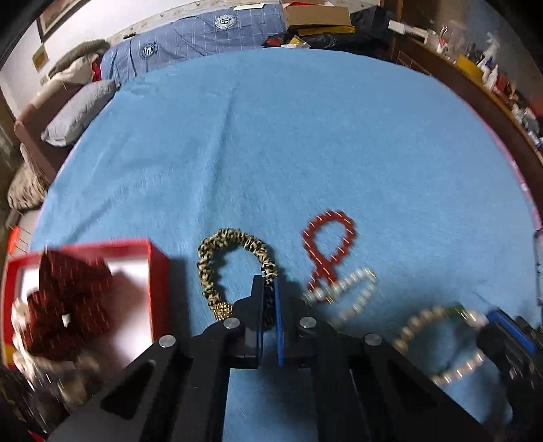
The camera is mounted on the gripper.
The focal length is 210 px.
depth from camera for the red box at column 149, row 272 3.9 inches
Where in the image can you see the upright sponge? no upright sponge visible
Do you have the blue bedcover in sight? yep
